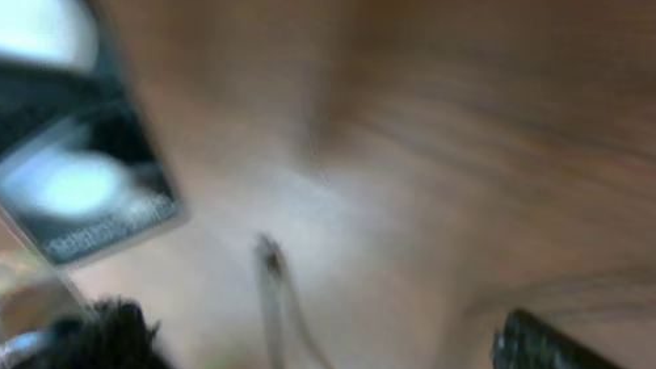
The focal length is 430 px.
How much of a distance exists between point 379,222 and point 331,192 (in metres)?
0.03

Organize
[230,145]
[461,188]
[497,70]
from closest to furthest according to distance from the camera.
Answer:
[497,70]
[461,188]
[230,145]

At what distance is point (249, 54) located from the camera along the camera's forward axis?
9.39 inches

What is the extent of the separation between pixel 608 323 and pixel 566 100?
7.7cm

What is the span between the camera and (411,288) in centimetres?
20.1

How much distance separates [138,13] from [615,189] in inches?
12.84

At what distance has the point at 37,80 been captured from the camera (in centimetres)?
15.9

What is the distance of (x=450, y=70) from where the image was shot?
6.31 inches

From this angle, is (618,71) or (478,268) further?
(478,268)

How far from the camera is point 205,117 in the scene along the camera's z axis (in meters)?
0.29

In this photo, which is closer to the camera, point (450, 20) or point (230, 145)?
point (450, 20)

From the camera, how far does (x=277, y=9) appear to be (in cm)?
21.5

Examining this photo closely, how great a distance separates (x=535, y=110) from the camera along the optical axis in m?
0.14

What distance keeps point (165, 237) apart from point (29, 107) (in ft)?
0.77

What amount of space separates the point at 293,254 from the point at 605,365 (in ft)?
0.66

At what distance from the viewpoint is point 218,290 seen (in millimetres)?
337

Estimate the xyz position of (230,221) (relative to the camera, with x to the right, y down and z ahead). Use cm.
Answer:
(-6.8, 2.5, 29.8)

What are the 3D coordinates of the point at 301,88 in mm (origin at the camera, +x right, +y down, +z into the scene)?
(-14, -49, 218)

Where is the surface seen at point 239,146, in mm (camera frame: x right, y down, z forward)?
(-56, -24, 268)

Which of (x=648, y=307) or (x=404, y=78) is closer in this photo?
(x=648, y=307)

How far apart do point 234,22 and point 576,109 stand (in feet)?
0.60

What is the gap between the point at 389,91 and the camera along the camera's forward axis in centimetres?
18.2

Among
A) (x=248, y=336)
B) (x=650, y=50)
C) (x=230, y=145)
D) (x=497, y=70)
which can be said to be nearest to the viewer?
(x=650, y=50)
